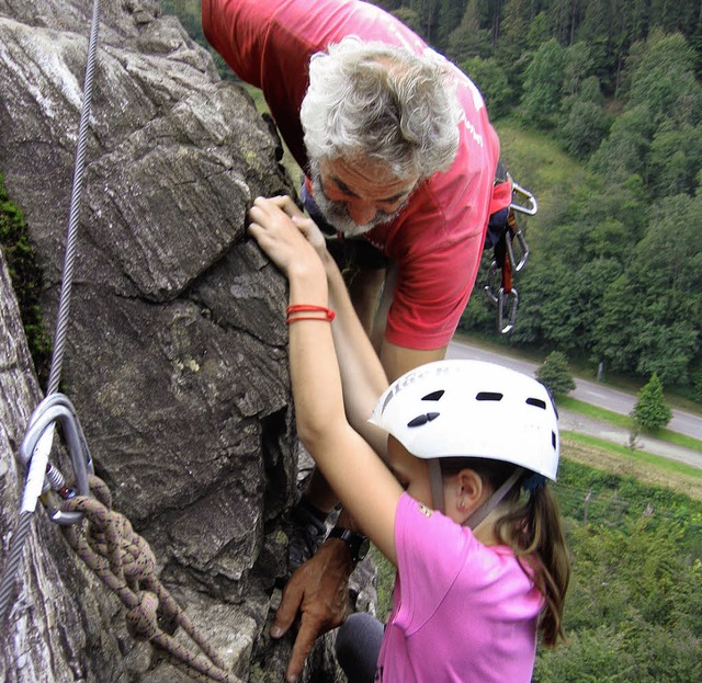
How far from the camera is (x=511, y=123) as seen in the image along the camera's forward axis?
69750 mm

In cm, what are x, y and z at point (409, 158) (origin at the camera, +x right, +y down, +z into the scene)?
(22, -70, 270)

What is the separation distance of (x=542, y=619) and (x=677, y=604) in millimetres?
29642

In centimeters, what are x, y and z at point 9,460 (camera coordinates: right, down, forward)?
(-91, 32, 188)

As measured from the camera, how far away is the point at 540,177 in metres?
62.8

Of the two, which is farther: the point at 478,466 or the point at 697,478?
the point at 697,478

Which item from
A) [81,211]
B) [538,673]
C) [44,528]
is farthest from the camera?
[538,673]

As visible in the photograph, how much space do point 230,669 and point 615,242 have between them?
57118 mm

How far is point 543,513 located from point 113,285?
6.51ft

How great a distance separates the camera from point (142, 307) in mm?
3096

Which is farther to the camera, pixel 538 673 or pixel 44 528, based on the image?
pixel 538 673

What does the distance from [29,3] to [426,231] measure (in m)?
2.24

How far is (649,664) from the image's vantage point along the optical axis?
80.2ft

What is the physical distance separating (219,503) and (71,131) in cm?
178

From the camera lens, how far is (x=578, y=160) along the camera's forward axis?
65.3 metres

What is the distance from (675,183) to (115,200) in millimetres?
64172

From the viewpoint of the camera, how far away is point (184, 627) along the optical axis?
250cm

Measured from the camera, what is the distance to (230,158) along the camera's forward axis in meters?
3.24

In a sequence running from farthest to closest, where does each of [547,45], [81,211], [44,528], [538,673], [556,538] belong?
[547,45] → [538,673] → [81,211] → [556,538] → [44,528]

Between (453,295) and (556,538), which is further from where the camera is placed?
(453,295)

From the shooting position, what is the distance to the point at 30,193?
2.96 meters

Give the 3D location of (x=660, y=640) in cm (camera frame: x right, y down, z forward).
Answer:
(1086, 1049, 2469)

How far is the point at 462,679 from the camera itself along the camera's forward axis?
233 centimetres
